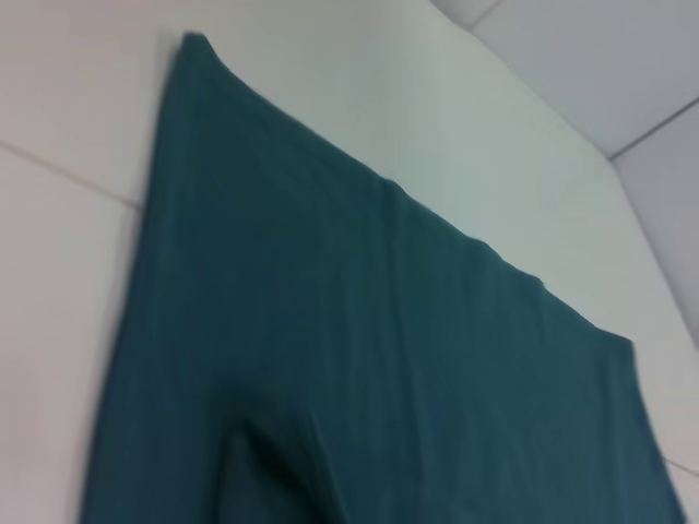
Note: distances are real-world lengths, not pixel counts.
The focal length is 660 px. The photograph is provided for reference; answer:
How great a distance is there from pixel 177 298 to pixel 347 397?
0.336ft

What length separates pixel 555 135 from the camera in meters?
0.936

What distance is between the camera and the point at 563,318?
1.976 ft

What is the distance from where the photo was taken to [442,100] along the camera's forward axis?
687 millimetres

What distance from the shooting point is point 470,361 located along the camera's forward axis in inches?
17.67

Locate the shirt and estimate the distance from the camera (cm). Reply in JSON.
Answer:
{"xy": [360, 329], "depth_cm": 37.9}

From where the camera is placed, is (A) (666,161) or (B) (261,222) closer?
(B) (261,222)

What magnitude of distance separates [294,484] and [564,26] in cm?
80.7

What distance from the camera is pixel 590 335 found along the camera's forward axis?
0.625m

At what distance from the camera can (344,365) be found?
351 mm

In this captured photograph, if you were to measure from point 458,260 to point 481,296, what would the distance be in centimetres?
3.3

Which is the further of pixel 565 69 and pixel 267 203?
pixel 565 69

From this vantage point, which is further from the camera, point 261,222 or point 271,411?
point 261,222

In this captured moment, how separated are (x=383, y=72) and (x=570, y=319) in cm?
28.4

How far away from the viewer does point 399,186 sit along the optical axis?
51.1cm

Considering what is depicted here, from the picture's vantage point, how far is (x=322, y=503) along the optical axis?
289 mm

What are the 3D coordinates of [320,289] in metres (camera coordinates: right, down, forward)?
(-0.012, 0.013, 0.372)

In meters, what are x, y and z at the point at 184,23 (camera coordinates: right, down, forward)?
(-0.099, -0.153, 0.420)
